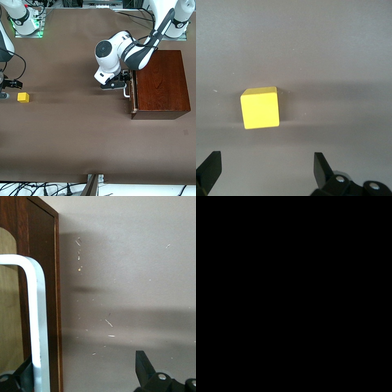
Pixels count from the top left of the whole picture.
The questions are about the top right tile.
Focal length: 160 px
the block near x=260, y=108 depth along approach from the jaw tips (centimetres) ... 5.8
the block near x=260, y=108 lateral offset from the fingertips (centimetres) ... 1.5 to the left
